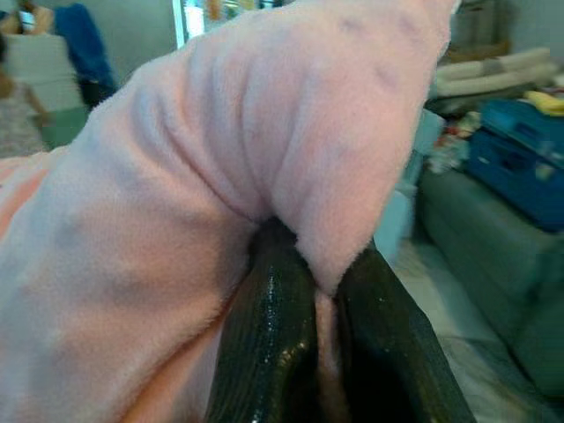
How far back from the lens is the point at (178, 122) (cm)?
9.3 centimetres.

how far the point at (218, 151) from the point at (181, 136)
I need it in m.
0.011 metres.

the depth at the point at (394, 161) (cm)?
7.4 centimetres.

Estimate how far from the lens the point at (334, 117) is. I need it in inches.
3.0 inches.

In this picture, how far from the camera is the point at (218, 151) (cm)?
9.1 centimetres.

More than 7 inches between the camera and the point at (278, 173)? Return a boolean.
False

